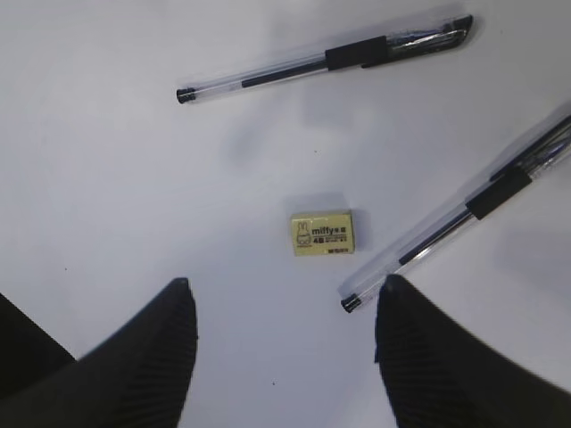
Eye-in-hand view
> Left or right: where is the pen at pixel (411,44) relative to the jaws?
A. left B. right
B
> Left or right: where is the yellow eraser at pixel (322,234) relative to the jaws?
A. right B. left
A
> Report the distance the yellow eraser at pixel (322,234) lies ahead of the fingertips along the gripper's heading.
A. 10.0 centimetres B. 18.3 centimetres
A
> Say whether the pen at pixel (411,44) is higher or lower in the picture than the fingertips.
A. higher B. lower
A
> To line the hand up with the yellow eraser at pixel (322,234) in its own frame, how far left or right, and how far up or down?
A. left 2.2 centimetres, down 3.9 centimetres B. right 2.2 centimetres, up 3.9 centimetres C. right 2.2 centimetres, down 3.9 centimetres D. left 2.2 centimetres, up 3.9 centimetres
C
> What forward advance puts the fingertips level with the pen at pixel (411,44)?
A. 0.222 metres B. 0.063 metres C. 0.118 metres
C
